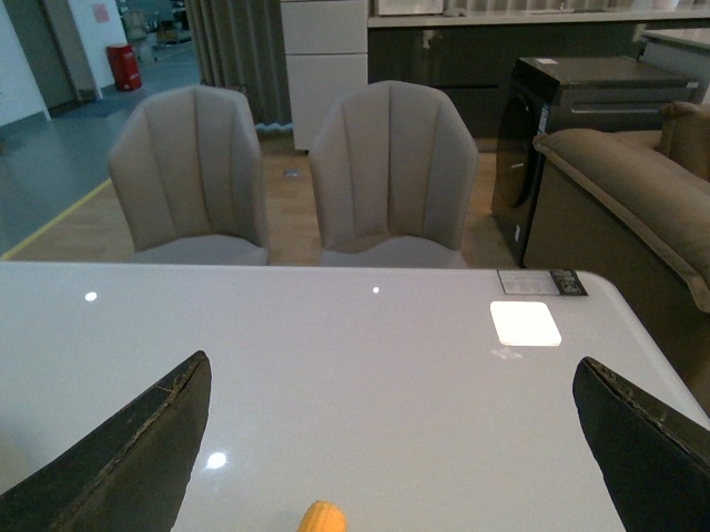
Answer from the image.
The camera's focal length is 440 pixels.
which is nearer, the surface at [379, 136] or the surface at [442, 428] surface at [442, 428]
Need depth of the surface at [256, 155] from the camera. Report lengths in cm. 118.6
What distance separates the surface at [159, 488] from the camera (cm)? 7.8
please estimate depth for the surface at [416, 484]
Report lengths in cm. 45.8
